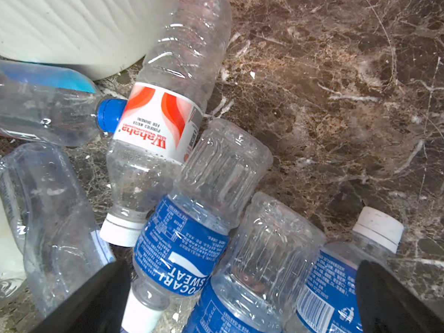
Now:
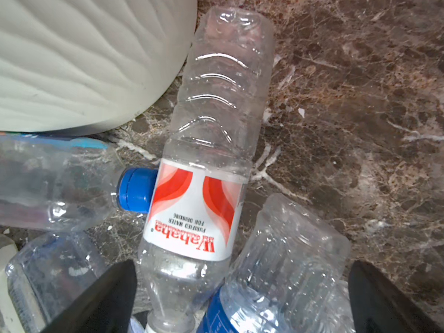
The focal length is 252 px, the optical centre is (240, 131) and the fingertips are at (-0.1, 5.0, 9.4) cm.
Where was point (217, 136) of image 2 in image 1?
[177, 67]
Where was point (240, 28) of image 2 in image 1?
out of view
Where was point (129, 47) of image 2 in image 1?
out of view
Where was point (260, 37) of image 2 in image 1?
[219, 4]
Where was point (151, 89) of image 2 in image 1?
[135, 45]
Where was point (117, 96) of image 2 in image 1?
[107, 39]
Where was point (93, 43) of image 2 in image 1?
out of view
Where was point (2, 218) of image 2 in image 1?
[1, 125]
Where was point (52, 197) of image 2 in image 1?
[43, 114]
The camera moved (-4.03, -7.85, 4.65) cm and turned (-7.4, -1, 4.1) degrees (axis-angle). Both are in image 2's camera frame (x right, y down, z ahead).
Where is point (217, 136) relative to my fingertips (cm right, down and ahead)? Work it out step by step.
In image 1: (177, 67)
Lens distortion: small
Without the rotation = (177, 67) rotated by (7.4, 1, -4.1) degrees = (173, 36)
Shift in y = 36 − 136 = -100 px
Pixels from centre = 36 − 131 = -95 px
Depth = (focal length × move down − pixels from centre × move ahead) ÷ shift = (252 × (-7.85) − (-95) × 4.65) ÷ (-100) = (-1978.2 − (-441.75)) ÷ (-100) = -1536.45 ÷ (-100) = 15.4 cm
Right of the camera = (x − centre x) × depth ÷ focal length = (217 − 240) × 15.4 ÷ 252 = -1.4 cm
Down from the camera = (y − centre y) × depth ÷ focal length = (136 − 131) × 15.4 ÷ 252 = 0.3 cm
From the fingertips = (right, down, depth) − fingertips = (-1.4, 0.3, 15.4) − (-0.1, 5.0, 9.4) = (-1.3, -4.7, 6.0) cm
Is that point where the fingertips would close? no
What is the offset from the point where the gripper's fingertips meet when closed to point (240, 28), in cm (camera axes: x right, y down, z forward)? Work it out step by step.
In image 1: out of view, so can't triangulate
Estimated depth ≈ 17.6 cm
Right of the camera ≈ 0.0 cm
Down from the camera ≈ -6.8 cm
From the fingertips = (right, down, depth) − fingertips = (0.0, -6.8, 17.6) − (-0.1, 5.0, 9.4) = (0.1, -11.8, 8.2) cm
Is that point where the fingertips would close? no
